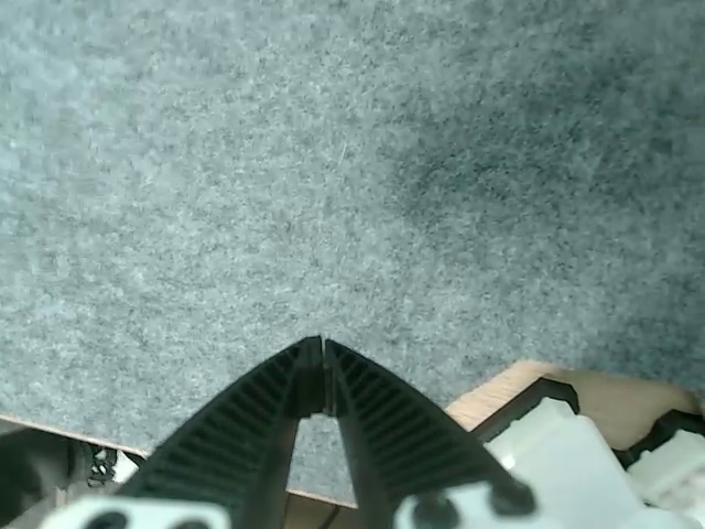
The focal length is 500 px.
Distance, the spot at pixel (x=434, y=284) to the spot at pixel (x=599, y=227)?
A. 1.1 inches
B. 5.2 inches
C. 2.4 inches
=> C
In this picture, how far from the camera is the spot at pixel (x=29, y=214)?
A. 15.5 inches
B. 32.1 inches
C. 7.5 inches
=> C
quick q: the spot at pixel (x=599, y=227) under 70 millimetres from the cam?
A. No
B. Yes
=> A
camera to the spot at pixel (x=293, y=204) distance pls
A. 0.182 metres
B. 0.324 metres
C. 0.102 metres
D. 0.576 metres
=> A
